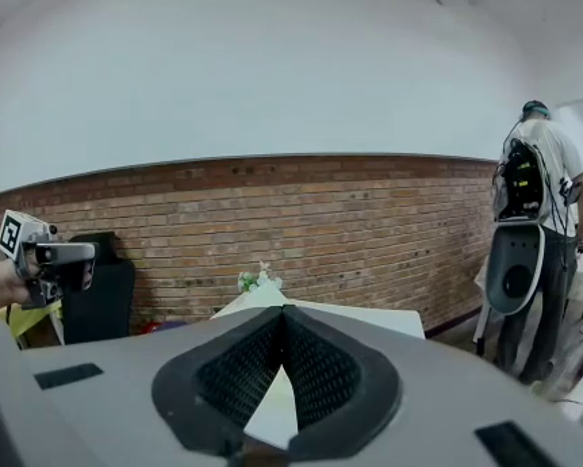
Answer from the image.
What's the depth to pixel <238, 270>? -> About 1.09m from the camera.
How far does the camera sit from pixel <269, 149>? -> Approximately 0.87m.
Camera-to-pixel <208, 305> range? -> I'd estimate 1.10m.
Along the viewing direction, how far away is pixel <436, 81>? -> Somewhere near 0.95m.
depth of pixel <397, 184> -> Close to 1.16m.
Find the depth of pixel <167, 312>. -> 1.07m, roughly.
Pixel <292, 176> is how far from pixel <397, 184>? -> Somewhere around 0.66m.
